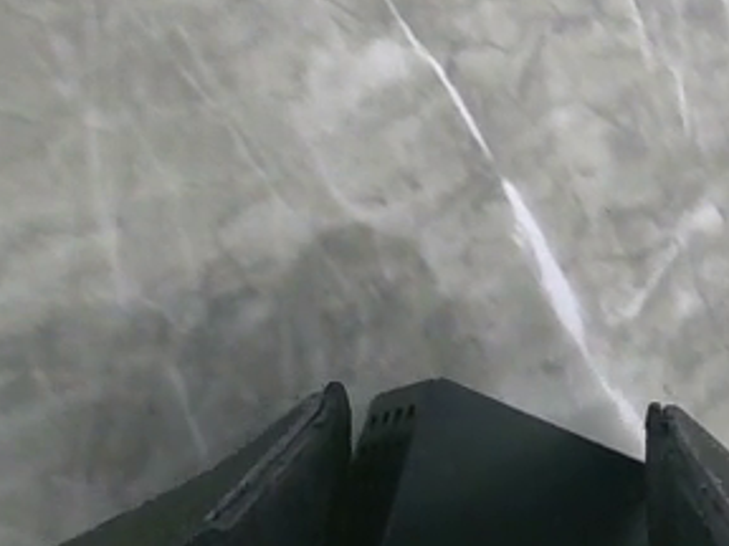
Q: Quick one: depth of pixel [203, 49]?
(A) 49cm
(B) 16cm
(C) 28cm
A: B
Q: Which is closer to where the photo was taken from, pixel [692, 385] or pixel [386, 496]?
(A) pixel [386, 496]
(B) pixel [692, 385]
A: A
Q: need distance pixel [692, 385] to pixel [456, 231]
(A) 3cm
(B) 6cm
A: B
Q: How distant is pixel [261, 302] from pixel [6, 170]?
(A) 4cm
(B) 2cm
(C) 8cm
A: A
